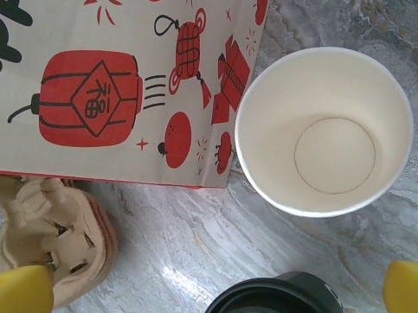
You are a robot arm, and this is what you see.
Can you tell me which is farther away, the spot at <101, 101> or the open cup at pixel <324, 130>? the open cup at pixel <324, 130>
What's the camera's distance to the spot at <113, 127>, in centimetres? about 16.6 centimetres
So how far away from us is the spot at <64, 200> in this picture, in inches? about 14.2 inches
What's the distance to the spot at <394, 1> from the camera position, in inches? about 11.1 inches
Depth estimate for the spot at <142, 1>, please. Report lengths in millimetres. about 164 millimetres
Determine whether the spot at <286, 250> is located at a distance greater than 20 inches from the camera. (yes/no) no
